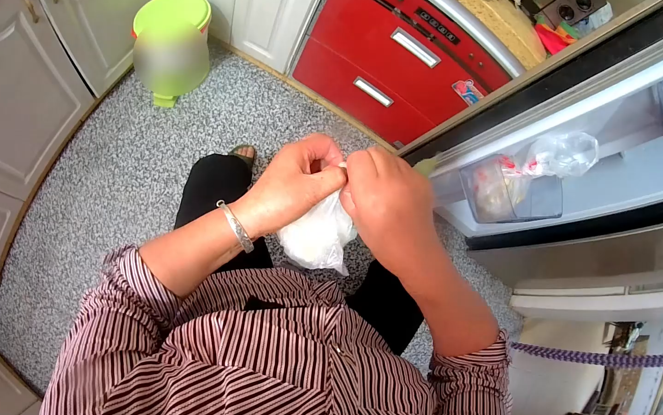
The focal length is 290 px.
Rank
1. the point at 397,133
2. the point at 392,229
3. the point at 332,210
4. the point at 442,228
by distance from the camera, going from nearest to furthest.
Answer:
the point at 392,229, the point at 332,210, the point at 397,133, the point at 442,228

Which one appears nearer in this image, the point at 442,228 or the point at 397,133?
the point at 397,133

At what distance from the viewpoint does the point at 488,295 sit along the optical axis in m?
1.28

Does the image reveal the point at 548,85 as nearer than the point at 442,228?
Yes

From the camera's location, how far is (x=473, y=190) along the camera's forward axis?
0.47m

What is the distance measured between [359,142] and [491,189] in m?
0.76

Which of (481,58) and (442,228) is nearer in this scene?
(481,58)

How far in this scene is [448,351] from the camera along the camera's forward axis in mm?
288

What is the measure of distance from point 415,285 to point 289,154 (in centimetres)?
18.5

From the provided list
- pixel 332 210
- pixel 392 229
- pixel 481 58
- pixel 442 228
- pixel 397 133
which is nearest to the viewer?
pixel 392 229

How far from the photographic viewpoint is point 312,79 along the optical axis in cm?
98.9

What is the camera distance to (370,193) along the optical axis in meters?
0.25

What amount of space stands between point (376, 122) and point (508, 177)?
691 millimetres

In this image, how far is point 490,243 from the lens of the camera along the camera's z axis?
49.01 inches

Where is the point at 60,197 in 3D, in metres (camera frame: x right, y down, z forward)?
(-0.996, -0.029, 0.688)

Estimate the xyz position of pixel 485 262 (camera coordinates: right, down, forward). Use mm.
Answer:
(793, 282, 1286)

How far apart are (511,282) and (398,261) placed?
4.903ft

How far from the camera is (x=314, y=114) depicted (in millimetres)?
1092

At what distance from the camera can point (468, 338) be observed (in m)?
0.28

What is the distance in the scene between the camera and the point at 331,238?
32.0 cm

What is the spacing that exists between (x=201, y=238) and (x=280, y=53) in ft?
2.87

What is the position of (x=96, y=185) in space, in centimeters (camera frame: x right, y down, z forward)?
(-83.4, -7.5, 75.5)

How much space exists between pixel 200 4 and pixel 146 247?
2.707 feet
